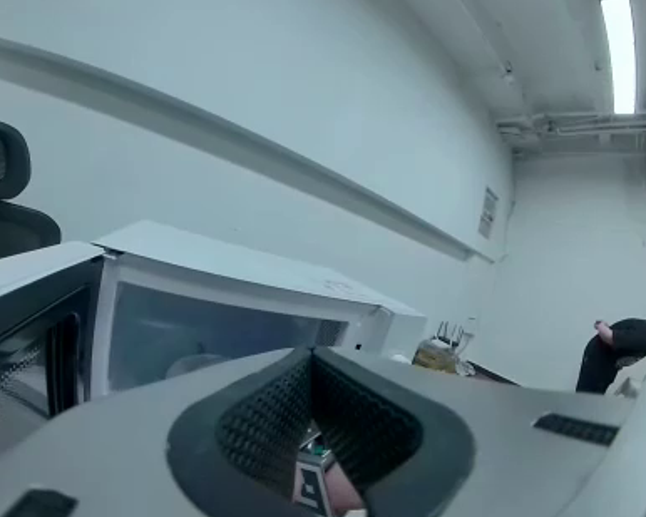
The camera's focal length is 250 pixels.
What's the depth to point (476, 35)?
1.44 meters
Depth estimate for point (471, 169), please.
2.18 meters
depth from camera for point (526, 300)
2.58 meters
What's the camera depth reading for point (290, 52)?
1.07 meters
